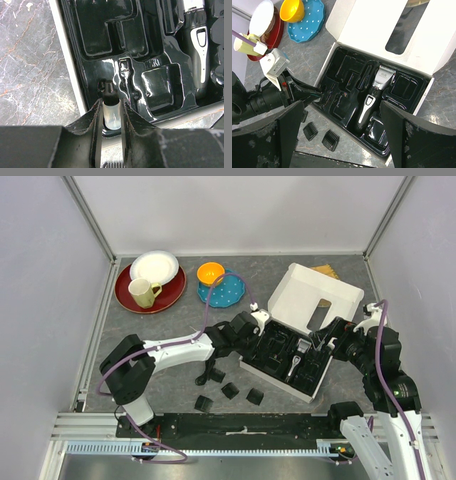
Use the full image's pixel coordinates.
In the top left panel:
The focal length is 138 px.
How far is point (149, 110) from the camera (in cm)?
17.5
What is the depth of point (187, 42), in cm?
17.6
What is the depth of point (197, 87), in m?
0.19
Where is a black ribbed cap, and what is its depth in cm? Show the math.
Location: (111, 98)
Edges: (107, 80), (112, 105)
Size in the image = sqrt((112 - 107)**2 + (105 - 80)**2) = 25 px
True size ~ 2.6 cm
Depth = focal length * true size / size in the image = 138 * 2.6 / 25 = 14.4 cm
